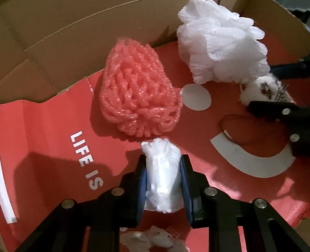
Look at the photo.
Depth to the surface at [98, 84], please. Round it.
0.16 m.

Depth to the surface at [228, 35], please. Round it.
0.11 m.

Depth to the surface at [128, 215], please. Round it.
0.07 m.

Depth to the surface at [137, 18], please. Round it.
0.13 m.

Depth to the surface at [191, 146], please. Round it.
0.14 m.

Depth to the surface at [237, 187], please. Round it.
0.12 m.

